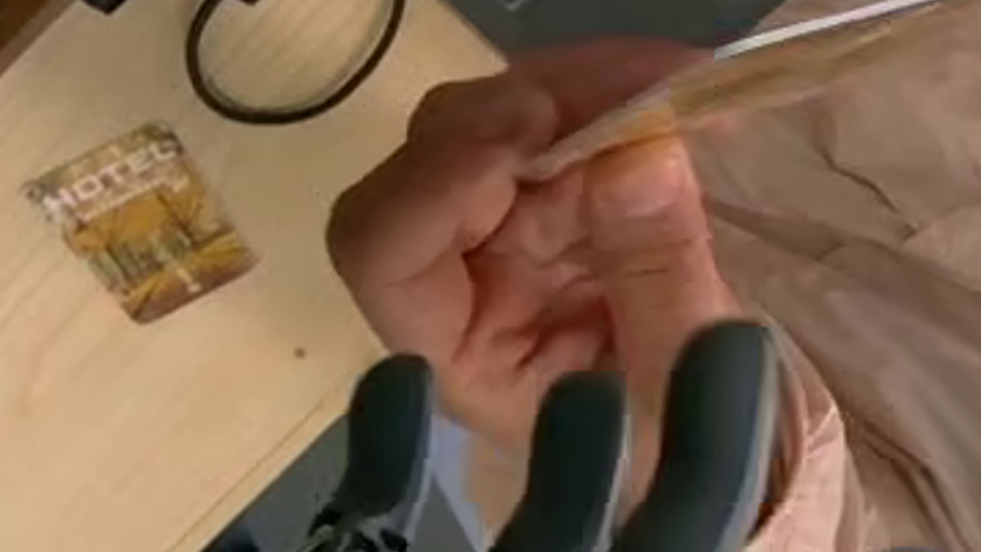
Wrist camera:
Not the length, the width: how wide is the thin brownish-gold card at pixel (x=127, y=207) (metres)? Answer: 0.052
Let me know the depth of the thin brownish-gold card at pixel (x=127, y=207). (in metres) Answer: 0.448
